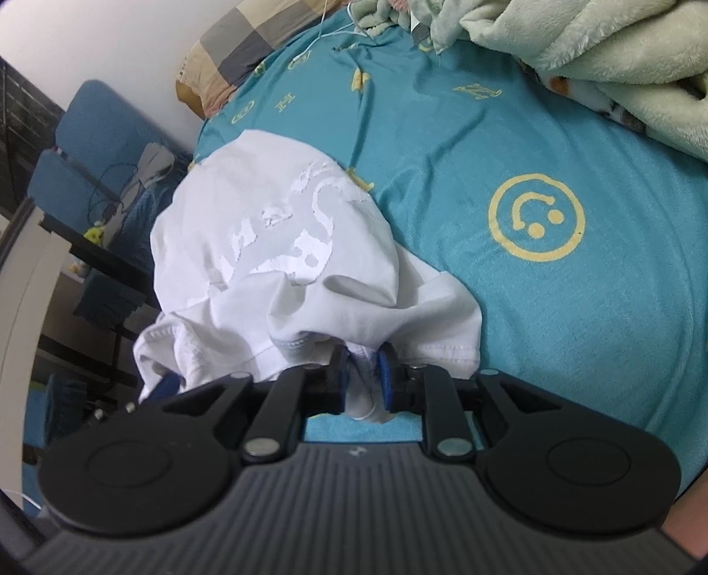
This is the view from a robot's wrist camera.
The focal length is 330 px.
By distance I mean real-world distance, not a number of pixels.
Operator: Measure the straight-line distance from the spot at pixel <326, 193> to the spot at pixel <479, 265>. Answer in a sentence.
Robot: They're about 14.0 centimetres apart.
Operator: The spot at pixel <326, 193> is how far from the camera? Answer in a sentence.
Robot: It's 27.1 centimetres away.
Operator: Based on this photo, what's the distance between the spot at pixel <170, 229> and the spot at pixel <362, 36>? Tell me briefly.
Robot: Estimated: 55.1 centimetres.
